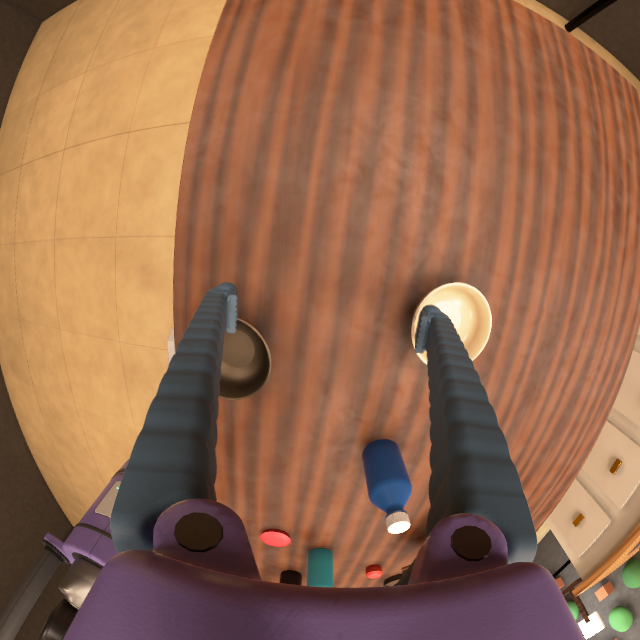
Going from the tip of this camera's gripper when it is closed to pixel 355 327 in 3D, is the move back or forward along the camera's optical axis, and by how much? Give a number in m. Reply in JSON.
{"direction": "forward", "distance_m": 0.061}

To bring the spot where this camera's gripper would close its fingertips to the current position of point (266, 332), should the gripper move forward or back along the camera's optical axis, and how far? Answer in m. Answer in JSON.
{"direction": "forward", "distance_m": 0.064}

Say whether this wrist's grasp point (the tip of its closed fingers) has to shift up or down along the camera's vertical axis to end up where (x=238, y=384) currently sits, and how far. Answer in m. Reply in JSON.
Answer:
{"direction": "down", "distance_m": 0.091}

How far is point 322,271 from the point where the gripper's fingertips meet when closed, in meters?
0.069

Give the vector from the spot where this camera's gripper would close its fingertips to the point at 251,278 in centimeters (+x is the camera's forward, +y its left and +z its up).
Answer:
(4.7, 9.4, 4.6)

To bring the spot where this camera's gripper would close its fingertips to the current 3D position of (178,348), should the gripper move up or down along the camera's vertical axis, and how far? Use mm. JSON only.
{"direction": "down", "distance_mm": 20}

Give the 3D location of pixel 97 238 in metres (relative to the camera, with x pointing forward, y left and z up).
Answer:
(1.144, 1.157, 0.424)

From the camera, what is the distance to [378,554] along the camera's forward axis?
501 mm

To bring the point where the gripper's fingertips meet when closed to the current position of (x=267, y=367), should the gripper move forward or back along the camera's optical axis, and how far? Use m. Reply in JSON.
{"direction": "forward", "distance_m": 0.037}

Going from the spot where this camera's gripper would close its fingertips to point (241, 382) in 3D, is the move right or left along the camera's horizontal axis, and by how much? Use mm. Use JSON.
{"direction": "left", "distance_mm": 112}

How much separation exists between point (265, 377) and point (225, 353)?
0.072 metres

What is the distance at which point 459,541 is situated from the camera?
4.0 cm

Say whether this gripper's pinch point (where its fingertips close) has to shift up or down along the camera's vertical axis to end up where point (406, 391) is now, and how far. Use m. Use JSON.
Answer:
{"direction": "down", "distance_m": 0.107}

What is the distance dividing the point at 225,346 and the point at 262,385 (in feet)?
0.251

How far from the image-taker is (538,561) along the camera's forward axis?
171.8cm

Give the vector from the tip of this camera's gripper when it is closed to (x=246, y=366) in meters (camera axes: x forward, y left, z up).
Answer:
(0.068, 0.106, -0.068)

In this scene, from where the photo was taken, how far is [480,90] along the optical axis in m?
0.274

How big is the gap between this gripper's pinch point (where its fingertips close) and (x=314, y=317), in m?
0.060

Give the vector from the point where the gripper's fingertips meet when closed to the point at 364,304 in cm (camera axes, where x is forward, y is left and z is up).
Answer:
(5.3, -4.7, 1.3)

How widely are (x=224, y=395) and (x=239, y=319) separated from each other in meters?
0.105
